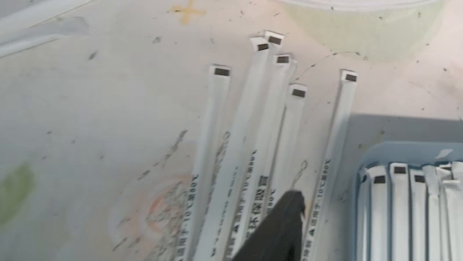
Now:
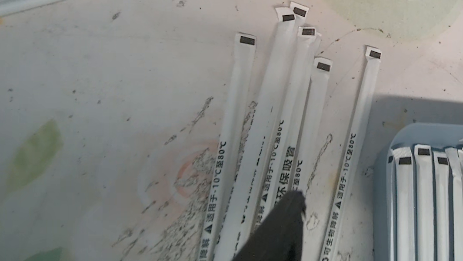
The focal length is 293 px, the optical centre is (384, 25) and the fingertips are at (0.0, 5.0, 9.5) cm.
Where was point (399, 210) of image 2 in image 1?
[373, 230]
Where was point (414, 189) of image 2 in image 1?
[389, 208]
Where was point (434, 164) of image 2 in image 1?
[411, 182]
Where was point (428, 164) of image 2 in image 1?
[404, 182]
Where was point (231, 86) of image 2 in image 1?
[204, 118]
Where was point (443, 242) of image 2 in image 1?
out of view
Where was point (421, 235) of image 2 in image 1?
[395, 256]
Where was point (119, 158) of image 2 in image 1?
[91, 197]
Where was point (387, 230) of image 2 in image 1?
[360, 252]
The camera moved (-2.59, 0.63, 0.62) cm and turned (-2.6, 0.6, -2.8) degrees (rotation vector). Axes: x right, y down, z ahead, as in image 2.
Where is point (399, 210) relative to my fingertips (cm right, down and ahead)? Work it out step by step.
In image 1: (373, 230)
Lens distortion: small
With the camera's turn undone = (373, 230) rotated by (2.6, -0.6, 2.8) degrees = (361, 210)
Parallax in x = 361 - 399 = -38 px
Pixels from centre = 361 - 384 = -23 px
Depth = (focal length * move right - pixels from centre * move ahead) / parallax = (293 * (-2.59) - (-23) * 0.62) / (-38) = (-758.87 - (-14.26)) / (-38) = -744.61 / (-38) = 19.6 cm
Right of the camera: about 1.0 cm
Down from the camera: about 11.5 cm
From the fingertips = (right, down, depth) - fingertips = (1.0, 11.5, 19.6) - (0.0, 5.0, 9.5) = (1.0, 6.5, 10.1) cm
Between the fingers? no
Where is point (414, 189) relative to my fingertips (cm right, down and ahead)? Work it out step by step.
In image 1: (389, 208)
Lens distortion: small
With the camera's turn undone = (389, 208) rotated by (2.6, -0.6, 2.8) degrees = (377, 190)
Parallax in x = 377 - 414 = -37 px
Pixels from centre = 377 - 384 = -7 px
Depth = (focal length * move right - pixels from centre * move ahead) / parallax = (293 * (-2.59) - (-7) * 0.62) / (-37) = (-758.87 - (-4.34)) / (-37) = -754.53 / (-37) = 20.4 cm
Right of the camera: about 2.1 cm
Down from the camera: about 10.6 cm
From the fingertips = (right, down, depth) - fingertips = (2.1, 10.6, 20.4) - (0.0, 5.0, 9.5) = (2.1, 5.6, 10.9) cm
Between the fingers? no
